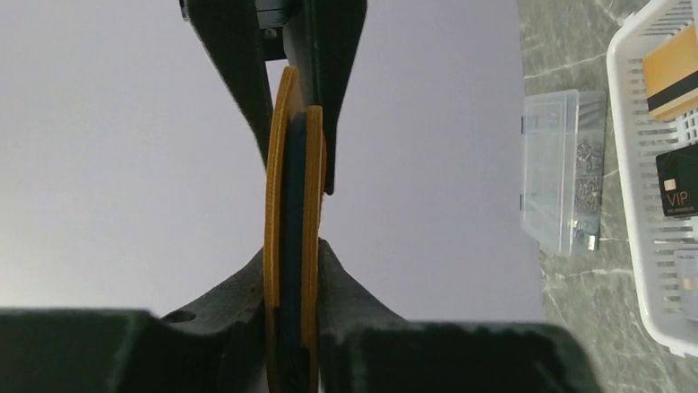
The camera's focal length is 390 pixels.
Aligning the TCP with the basket at (x=649, y=136) requires a shift to the right.
Distance from the claw tips to the black card at (x=677, y=161) is estimated at 35.0 cm.
In the gripper's forward direction, the gap from the tips to the basket at (x=649, y=136) measures 18.1 cm.
